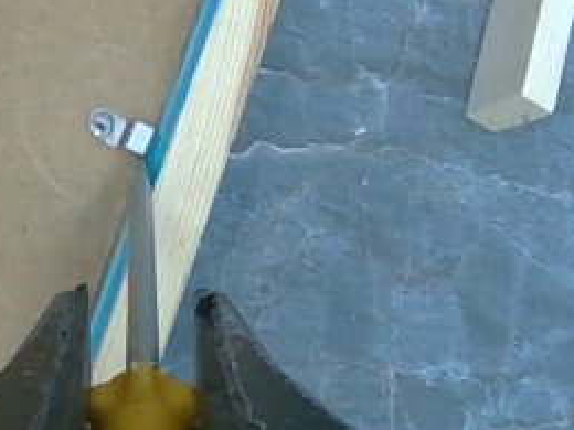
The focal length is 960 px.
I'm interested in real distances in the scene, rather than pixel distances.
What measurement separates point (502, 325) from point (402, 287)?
0.036 m

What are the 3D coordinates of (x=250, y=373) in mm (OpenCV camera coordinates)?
(-4, 18, 106)

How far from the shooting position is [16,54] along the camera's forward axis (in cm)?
20.8

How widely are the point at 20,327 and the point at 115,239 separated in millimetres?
30

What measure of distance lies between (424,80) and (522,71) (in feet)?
0.087

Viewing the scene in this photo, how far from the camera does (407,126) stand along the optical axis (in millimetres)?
276

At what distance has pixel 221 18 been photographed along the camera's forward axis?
0.773 feet

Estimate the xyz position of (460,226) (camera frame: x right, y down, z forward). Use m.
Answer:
(0.048, 0.003, 0.280)

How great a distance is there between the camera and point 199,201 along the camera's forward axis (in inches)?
8.86

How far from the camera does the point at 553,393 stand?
0.945ft

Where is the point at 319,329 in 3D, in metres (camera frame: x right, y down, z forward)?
(0.007, 0.029, 0.250)

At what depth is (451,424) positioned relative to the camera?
267 millimetres

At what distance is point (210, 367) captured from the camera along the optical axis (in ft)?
0.358

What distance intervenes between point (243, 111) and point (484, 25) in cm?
9.9

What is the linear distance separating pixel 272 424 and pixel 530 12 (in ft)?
0.709

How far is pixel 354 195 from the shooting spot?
0.263 m

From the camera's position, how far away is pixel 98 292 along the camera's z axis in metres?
0.209
